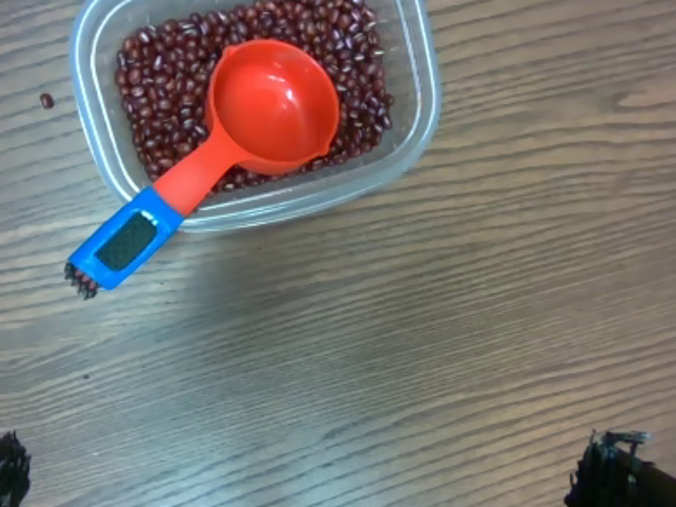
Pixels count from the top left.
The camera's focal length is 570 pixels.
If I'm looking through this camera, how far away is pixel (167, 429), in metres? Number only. 0.34
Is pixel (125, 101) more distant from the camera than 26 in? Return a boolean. false
